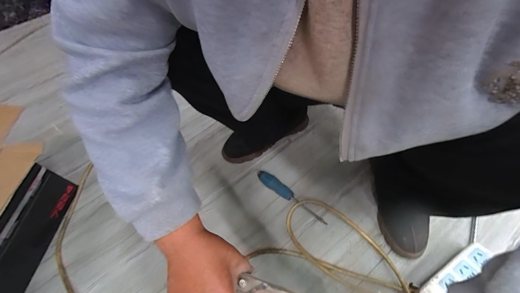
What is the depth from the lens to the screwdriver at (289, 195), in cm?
56.3
